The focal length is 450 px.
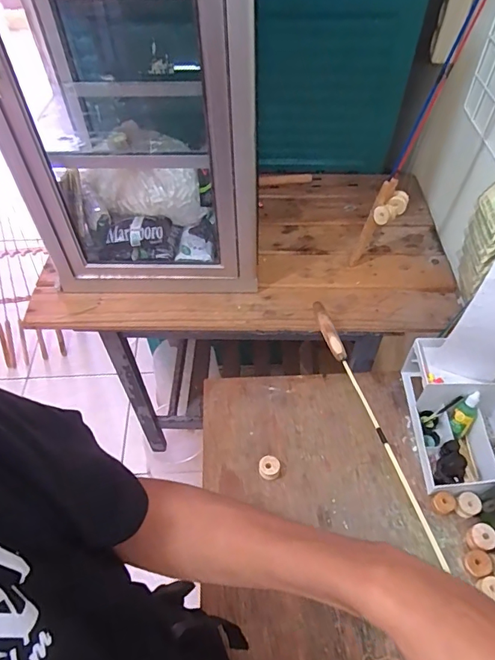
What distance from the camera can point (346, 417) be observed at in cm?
76.4

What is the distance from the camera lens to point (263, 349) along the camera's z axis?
51.69 inches

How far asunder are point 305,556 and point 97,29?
0.965 m

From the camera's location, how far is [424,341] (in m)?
0.752

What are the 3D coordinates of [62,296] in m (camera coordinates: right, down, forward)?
(-0.337, -0.057, 0.836)

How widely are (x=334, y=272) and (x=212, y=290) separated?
0.237 metres

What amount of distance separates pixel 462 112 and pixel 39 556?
0.962m

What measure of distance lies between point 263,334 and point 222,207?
9.07 inches

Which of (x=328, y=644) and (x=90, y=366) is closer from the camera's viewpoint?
(x=328, y=644)

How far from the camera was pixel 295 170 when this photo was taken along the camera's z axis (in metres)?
1.060

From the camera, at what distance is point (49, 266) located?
88.1 cm

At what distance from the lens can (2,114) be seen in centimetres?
61.0

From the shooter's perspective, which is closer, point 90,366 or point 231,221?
point 231,221

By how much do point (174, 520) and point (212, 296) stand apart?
1.774 ft

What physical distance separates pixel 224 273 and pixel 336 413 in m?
0.310

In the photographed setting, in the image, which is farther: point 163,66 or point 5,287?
point 5,287

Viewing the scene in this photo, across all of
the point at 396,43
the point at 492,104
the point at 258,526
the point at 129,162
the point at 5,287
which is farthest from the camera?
the point at 5,287

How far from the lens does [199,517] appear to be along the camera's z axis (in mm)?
327

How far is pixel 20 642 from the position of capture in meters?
0.220

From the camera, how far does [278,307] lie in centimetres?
81.9

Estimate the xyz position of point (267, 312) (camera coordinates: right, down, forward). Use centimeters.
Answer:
(3.7, -2.8, 81.3)

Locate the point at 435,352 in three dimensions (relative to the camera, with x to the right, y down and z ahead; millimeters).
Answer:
(310, 40, 744)

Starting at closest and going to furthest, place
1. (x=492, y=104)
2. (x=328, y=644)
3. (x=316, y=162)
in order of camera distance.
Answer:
(x=328, y=644), (x=492, y=104), (x=316, y=162)
